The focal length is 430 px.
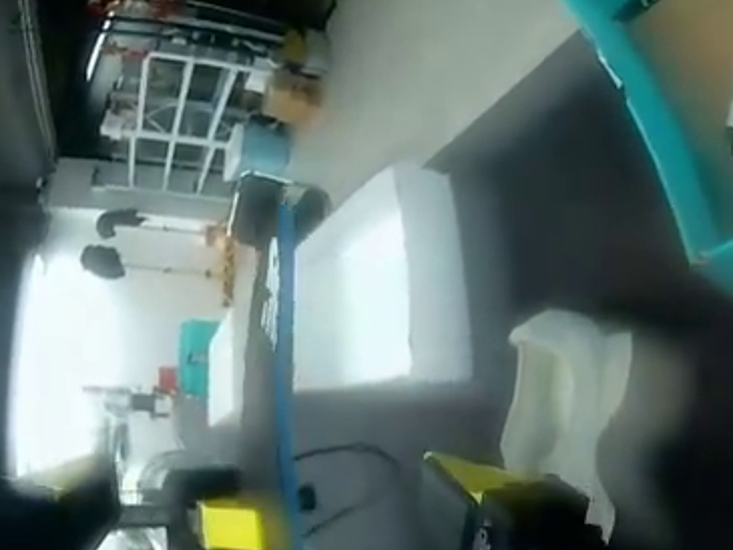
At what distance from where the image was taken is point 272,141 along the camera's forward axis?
366.7 centimetres

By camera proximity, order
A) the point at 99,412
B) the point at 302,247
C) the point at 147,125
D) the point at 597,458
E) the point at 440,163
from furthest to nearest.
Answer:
the point at 147,125 > the point at 99,412 > the point at 302,247 > the point at 440,163 > the point at 597,458

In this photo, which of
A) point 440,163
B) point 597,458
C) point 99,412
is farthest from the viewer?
point 99,412

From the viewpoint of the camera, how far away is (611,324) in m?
0.364

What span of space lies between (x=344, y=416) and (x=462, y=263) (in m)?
0.407

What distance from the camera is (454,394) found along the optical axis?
0.546 meters

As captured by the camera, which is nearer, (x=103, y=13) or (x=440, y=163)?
(x=440, y=163)

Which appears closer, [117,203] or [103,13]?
[103,13]

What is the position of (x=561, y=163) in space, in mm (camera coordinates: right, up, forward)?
(224, 125, 432)

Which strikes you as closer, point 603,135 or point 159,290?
point 603,135

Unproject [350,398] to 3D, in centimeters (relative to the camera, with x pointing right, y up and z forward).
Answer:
(-2.6, -23.5, 78.8)

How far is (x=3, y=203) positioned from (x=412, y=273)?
538.3cm

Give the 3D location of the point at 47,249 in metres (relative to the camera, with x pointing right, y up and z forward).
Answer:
(-3.616, 0.356, 3.859)

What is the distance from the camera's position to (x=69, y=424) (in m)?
3.383

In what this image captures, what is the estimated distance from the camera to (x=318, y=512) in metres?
0.834

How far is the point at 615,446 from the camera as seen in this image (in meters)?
0.330

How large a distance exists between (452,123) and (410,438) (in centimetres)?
150.7

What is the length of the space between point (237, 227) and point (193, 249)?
3.272 metres

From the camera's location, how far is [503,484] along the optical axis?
84mm

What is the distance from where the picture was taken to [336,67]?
2940 mm

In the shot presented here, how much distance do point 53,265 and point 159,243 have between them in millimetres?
1319

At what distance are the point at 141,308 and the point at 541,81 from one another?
462.5 cm

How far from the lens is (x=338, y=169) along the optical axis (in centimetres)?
276.1
